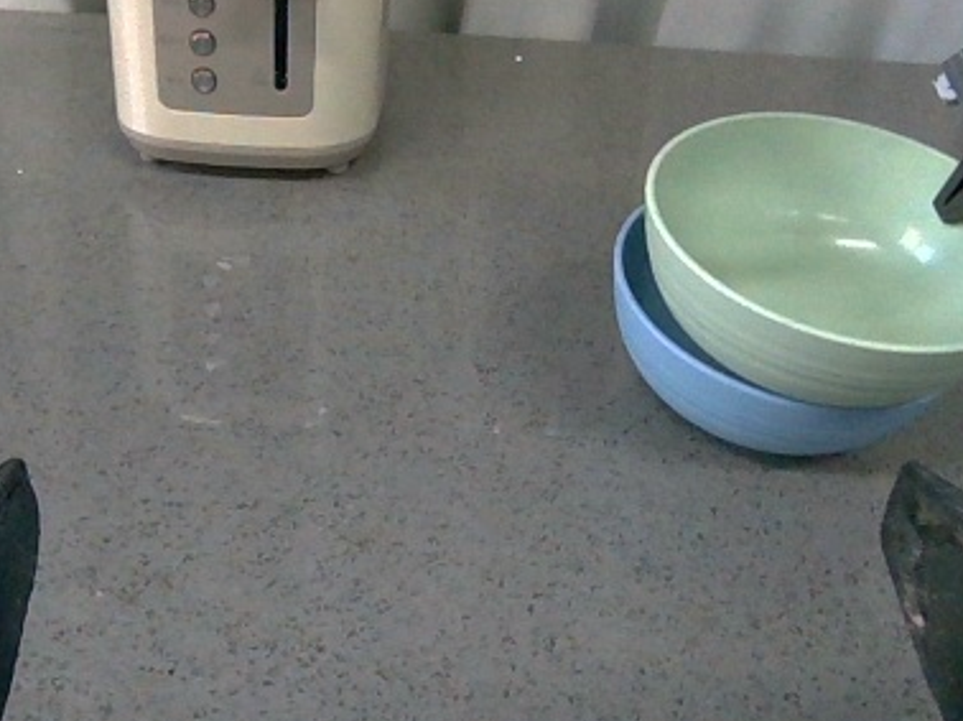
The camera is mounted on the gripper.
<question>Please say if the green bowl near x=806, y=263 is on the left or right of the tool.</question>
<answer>right</answer>
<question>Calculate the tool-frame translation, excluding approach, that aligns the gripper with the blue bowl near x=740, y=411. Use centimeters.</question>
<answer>right by 13.1, down by 15.5</answer>
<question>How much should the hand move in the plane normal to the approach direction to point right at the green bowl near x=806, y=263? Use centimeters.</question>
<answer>right by 18.5, down by 14.1</answer>
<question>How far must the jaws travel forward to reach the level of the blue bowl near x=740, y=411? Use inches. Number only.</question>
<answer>8.6</answer>
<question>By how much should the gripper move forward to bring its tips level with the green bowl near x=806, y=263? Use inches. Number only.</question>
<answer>12.0</answer>
